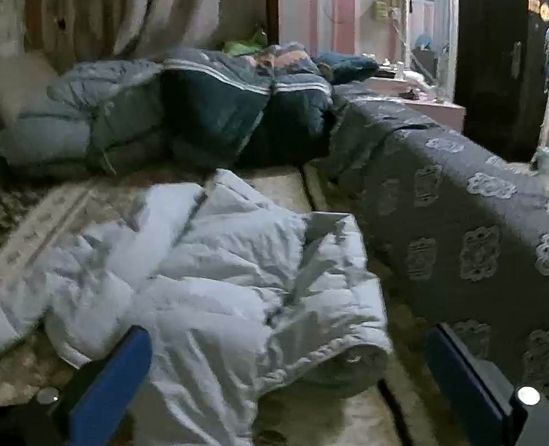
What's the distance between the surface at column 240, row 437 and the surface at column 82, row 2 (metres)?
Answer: 2.505
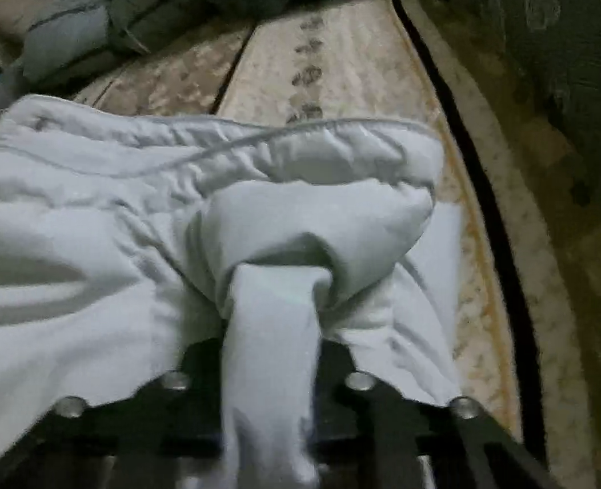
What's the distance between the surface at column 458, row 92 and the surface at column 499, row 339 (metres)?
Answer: 0.246
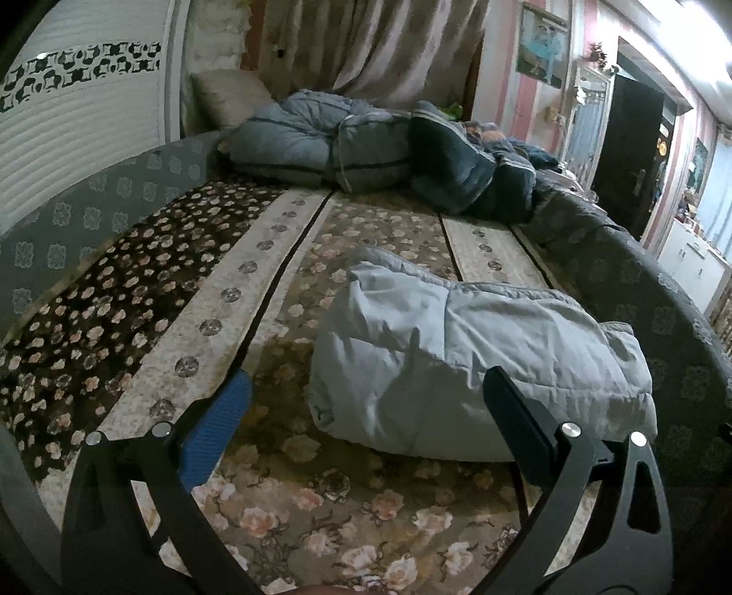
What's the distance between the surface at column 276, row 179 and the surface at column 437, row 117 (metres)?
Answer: 0.778
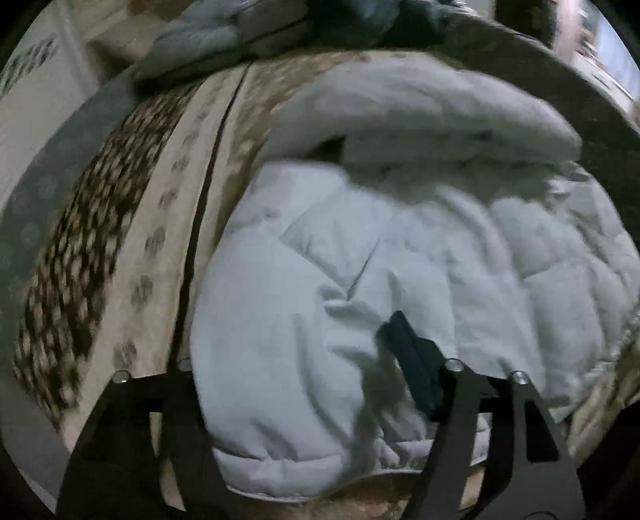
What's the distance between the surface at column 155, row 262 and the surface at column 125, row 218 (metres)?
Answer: 0.198
